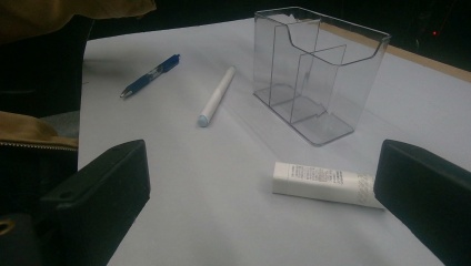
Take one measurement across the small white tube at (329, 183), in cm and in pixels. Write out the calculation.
Actual span ≈ 2.3 cm
Opposite edges: (327, 199), (331, 170)
Apparent span = √((331 - 327)² + (199 - 170)²) = 29 px
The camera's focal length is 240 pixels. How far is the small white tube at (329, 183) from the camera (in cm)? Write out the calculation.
Distance = focal length × actual span / apparent span = 240 × 2.3 / 29 = 19.0 cm
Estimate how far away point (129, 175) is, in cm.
7.3
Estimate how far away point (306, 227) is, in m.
0.175
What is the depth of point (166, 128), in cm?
27.1
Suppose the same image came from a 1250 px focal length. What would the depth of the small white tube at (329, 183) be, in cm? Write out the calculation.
Distance = focal length × actual span / apparent span = 1250 × 2.3 / 29 = 99.1 cm
